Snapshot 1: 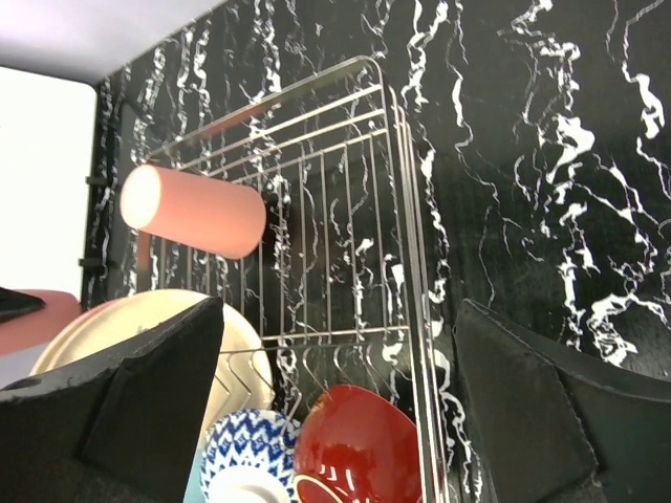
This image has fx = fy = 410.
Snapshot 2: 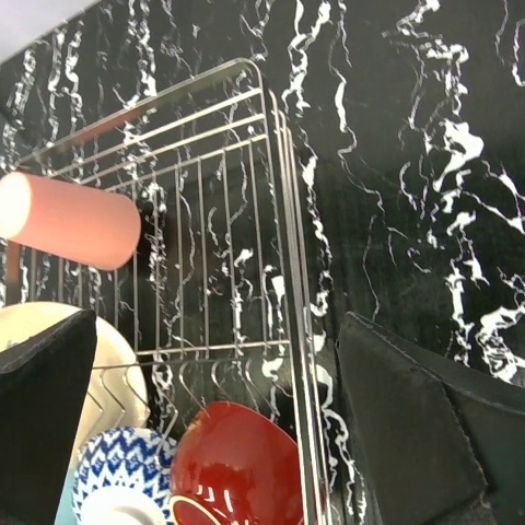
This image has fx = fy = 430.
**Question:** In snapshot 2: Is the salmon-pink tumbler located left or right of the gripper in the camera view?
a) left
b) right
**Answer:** a)

